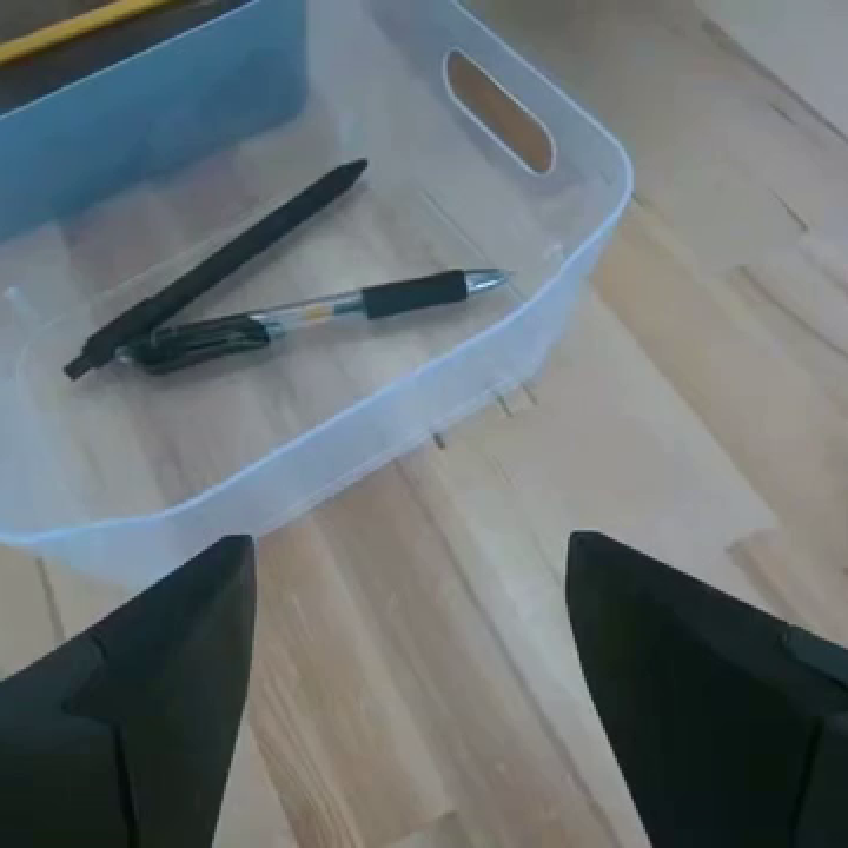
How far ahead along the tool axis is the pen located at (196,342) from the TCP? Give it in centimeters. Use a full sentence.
The pen located at (196,342) lies ahead of the gripper tips, along the gripper axis, by 17.0 centimeters.
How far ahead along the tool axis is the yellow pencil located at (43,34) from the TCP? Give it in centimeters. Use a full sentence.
The yellow pencil located at (43,34) lies ahead of the gripper tips, along the gripper axis, by 32.3 centimeters.
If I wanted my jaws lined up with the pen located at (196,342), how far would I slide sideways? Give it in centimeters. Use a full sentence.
To be in line with the pen located at (196,342), the fingertips should slide 6.1 centimeters to the left.
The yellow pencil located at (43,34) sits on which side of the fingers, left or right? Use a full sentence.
To reach the yellow pencil located at (43,34), the hand has to go left.
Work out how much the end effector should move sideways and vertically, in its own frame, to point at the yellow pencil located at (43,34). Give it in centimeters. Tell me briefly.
You'd move 15.6 centimeters to the left and 10.7 centimeters up.
